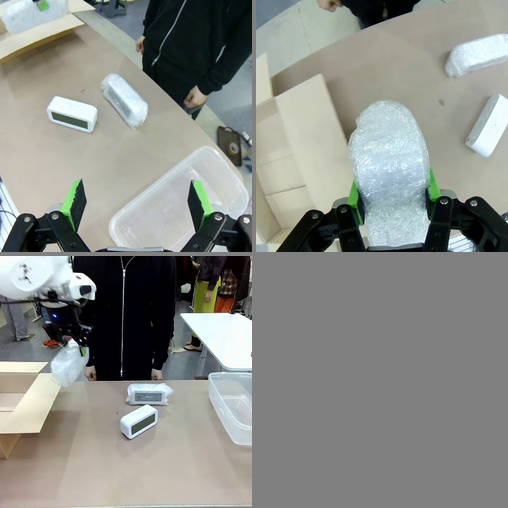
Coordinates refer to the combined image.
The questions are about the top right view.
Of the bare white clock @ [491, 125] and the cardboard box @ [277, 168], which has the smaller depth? Pretty sure it's the bare white clock.
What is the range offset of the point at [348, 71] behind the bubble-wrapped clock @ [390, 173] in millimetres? By about 327 millimeters.
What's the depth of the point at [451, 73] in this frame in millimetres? 396 millimeters or so.
